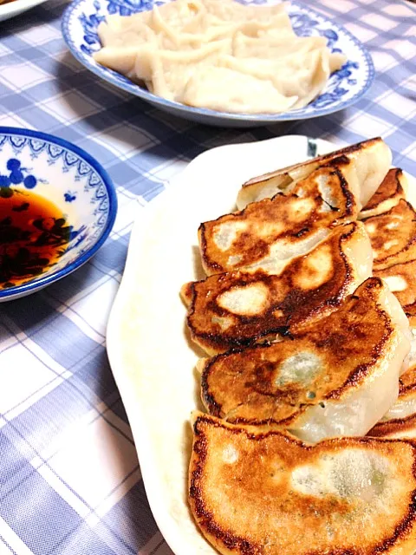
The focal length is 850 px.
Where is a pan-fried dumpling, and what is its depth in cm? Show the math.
Location: (318, 371)
Opposite edges: (209, 411), (408, 336)
Size in the image = √((408 − 209)² + (411 − 336)²) = 213 px
Real size ≈ 8.3 cm
Depth = focal length × real size / size in the image = 850 × 8.3 / 213 = 33.1 cm
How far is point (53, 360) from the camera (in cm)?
38.8
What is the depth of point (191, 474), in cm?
31.2
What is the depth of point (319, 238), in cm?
40.5
